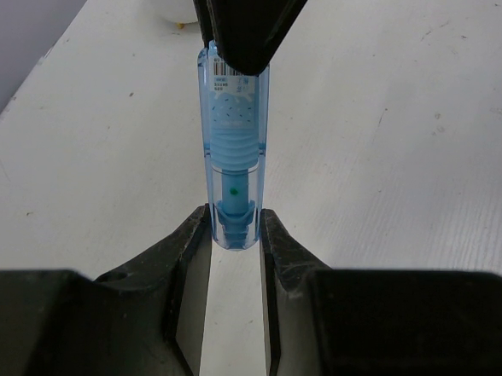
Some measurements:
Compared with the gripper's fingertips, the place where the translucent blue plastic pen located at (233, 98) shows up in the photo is higher.
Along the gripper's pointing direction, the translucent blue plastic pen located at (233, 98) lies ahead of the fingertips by 2.0 centimetres.
